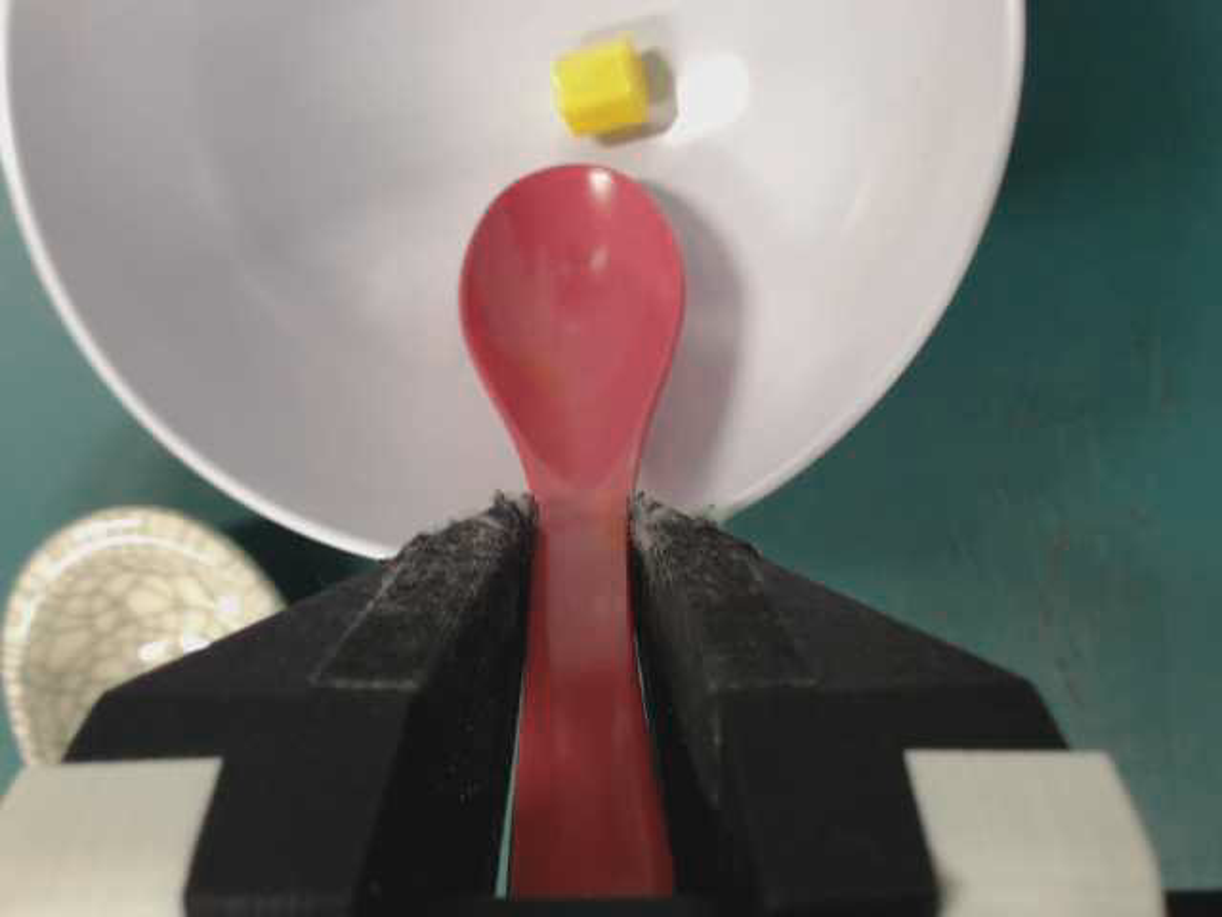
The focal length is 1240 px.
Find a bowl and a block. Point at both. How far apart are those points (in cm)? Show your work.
Bowl: pixel (251, 230), depth ≈ 21.8 cm
Block: pixel (602, 86), depth ≈ 22.2 cm
Difference across the image ≈ 6.7 cm
Depth difference = 22.2 - 21.8 = 0.4 cm
Straight-line distance = √(difference across the image² + depth difference²) = √(6.7² + 0.4²) = 6.7 cm
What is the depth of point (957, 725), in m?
0.08
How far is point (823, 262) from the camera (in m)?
0.21
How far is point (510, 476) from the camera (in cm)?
20.6
